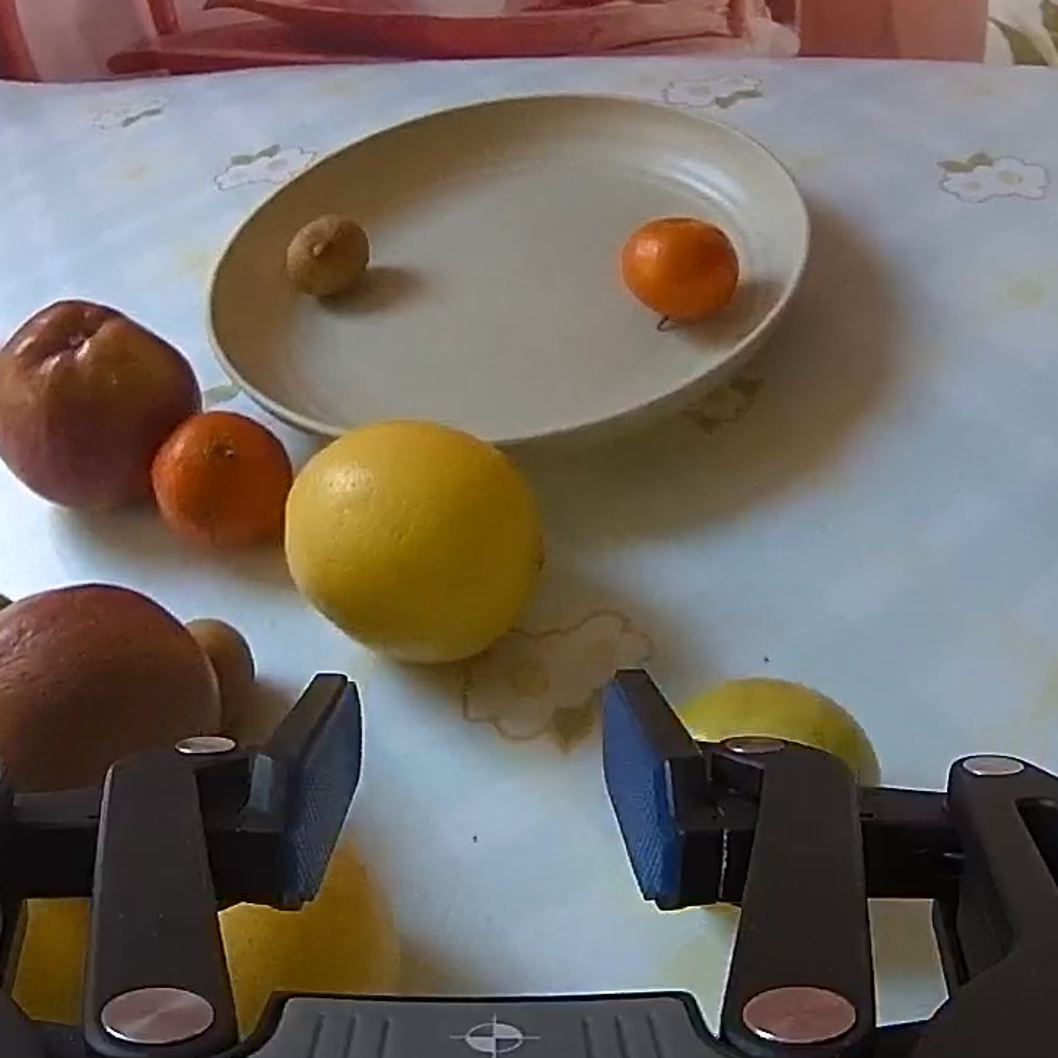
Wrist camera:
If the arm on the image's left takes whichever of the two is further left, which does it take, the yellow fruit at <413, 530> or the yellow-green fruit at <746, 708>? the yellow fruit
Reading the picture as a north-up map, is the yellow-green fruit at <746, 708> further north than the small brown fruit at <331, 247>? no
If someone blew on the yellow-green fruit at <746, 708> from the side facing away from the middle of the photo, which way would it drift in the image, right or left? left
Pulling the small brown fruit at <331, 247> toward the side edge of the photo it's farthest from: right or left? right
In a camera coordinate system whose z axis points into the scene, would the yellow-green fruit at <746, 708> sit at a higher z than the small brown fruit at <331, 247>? no
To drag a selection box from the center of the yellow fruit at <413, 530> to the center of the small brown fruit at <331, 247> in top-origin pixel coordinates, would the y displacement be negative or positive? negative
